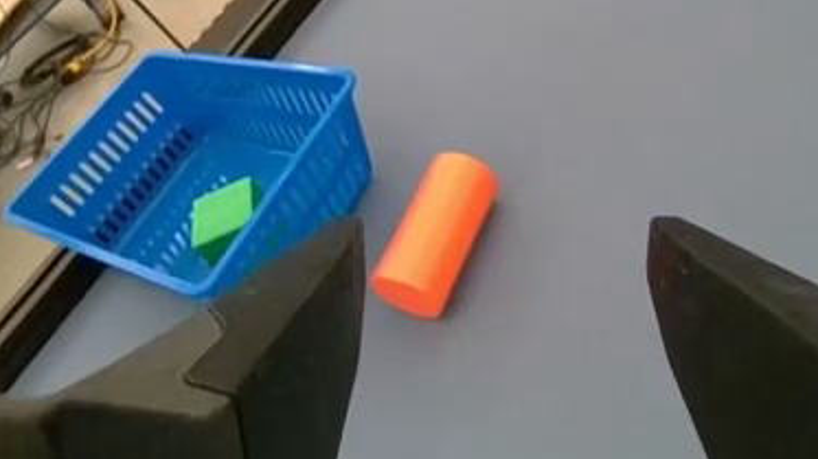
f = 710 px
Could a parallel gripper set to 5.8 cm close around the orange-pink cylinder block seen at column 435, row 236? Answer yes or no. Yes
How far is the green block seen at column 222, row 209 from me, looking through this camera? About 32 cm
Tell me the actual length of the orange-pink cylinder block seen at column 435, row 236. About 7 cm
